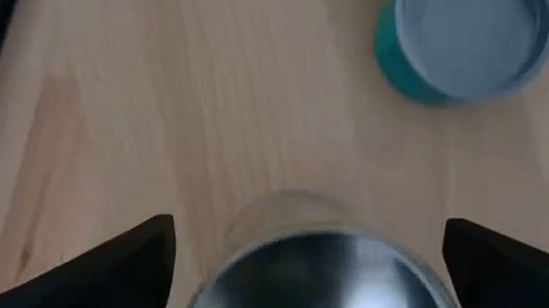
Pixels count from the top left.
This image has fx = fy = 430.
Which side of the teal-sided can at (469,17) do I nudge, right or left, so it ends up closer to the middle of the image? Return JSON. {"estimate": "right"}
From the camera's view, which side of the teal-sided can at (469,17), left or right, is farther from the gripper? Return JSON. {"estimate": "right"}
